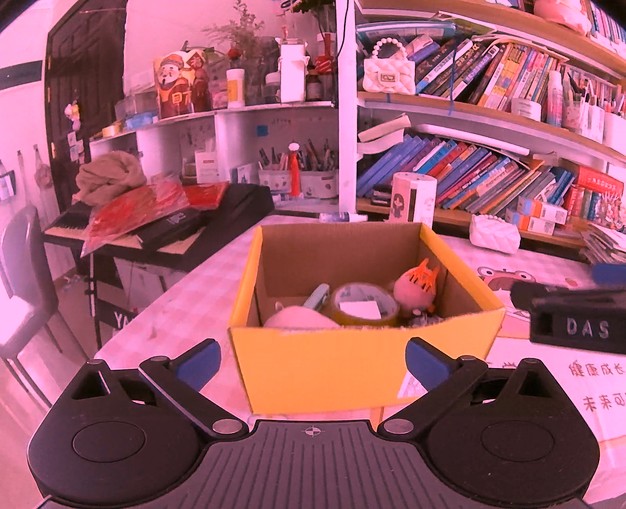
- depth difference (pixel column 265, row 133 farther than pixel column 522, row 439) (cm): 93.0
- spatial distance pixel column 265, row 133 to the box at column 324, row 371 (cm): 96.4
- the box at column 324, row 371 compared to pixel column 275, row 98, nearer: box at column 324, row 371
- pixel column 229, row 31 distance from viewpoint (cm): 63.6
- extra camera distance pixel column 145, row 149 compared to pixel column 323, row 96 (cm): 22.8
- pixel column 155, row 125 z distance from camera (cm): 84.7
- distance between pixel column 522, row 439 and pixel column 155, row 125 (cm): 116.2
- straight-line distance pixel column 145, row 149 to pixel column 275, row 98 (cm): 56.4
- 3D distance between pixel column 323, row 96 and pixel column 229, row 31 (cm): 38.2
